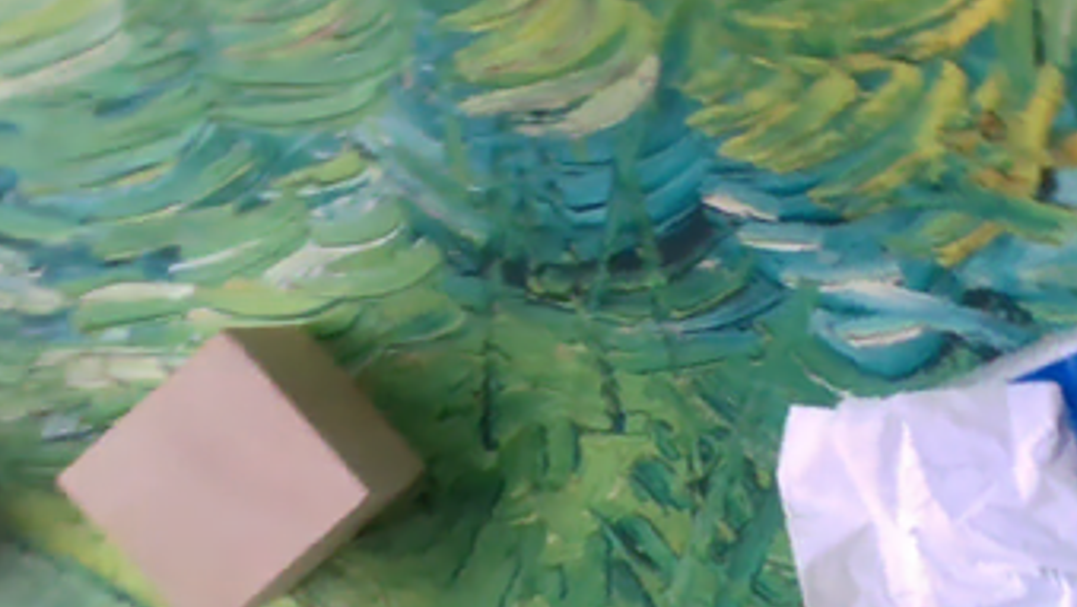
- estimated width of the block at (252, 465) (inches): 3.0
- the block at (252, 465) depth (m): 0.378
